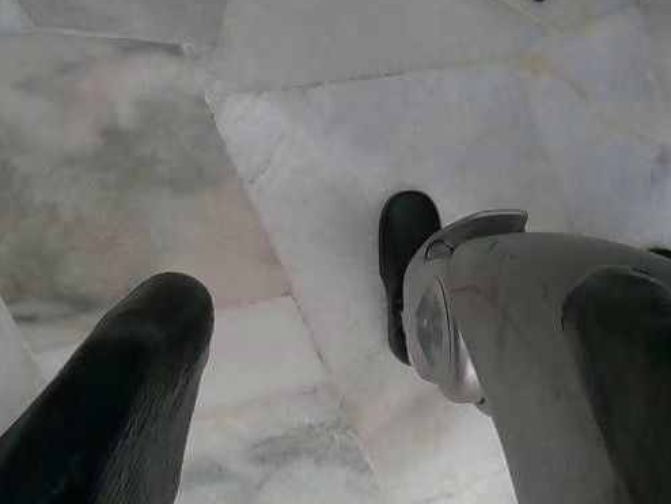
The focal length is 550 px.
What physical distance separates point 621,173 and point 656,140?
0.048 metres

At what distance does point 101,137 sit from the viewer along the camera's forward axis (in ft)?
1.844

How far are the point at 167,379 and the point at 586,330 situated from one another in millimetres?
68

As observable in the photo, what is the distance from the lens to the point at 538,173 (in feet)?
1.854

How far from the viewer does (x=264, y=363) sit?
589 millimetres

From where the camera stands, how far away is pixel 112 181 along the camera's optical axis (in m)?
0.567

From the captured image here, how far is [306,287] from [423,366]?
0.262 metres

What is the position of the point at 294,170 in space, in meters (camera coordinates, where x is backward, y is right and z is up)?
(-0.566, -0.041, 0.082)

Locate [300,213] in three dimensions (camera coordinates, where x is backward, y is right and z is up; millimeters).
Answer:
(-571, -35, 38)

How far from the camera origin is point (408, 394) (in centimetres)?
59.2

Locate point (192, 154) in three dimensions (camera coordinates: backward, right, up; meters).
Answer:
(-0.563, -0.144, 0.098)

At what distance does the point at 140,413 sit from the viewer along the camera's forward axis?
6.5cm

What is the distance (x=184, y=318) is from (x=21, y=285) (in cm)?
58.4

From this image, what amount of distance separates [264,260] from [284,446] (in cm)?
20.9

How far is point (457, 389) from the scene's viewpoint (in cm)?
29.1

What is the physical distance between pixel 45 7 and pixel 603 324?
0.616 meters

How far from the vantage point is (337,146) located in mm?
563

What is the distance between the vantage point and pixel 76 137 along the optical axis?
562 mm
